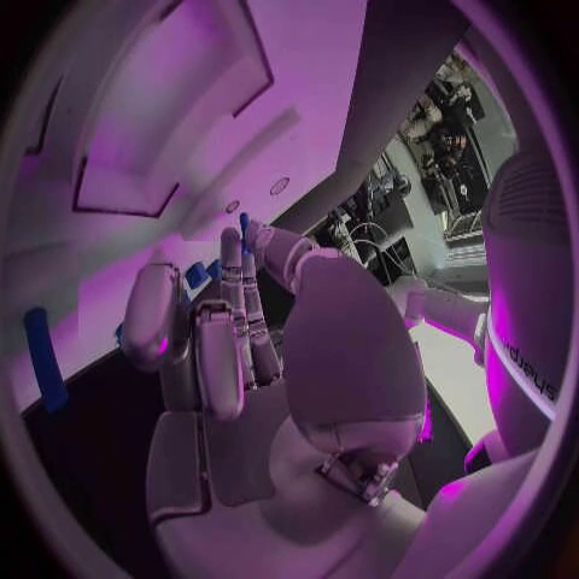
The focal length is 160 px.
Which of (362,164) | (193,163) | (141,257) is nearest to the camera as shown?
(193,163)

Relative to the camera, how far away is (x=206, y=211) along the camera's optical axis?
10.3cm

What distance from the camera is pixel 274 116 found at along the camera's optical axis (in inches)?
2.83

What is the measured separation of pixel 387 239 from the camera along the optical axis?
1251 mm

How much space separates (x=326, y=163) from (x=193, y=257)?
0.18 meters

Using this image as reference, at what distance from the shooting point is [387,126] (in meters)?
0.16

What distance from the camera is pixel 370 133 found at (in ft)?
0.54

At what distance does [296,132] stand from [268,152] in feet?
0.08

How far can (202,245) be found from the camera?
14.1 centimetres

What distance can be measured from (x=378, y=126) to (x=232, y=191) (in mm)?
207

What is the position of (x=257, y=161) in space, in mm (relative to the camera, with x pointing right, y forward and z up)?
(-18, 92, 67)

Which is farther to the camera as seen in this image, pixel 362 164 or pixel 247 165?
pixel 362 164

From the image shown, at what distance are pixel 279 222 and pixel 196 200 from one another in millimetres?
202

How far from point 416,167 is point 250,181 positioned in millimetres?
2901

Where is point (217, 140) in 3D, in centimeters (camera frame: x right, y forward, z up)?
(-3.4, 6.4, 6.0)

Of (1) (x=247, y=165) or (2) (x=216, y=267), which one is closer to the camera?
(1) (x=247, y=165)

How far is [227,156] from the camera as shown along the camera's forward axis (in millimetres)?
79

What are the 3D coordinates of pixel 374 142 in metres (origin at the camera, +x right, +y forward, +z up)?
(0.145, 0.199, 0.191)

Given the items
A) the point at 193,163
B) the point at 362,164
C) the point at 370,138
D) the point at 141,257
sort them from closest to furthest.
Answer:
the point at 193,163
the point at 141,257
the point at 370,138
the point at 362,164

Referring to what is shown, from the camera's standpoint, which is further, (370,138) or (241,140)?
(370,138)

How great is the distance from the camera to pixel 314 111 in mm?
83

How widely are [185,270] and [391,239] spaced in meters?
1.54

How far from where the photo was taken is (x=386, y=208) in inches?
47.65
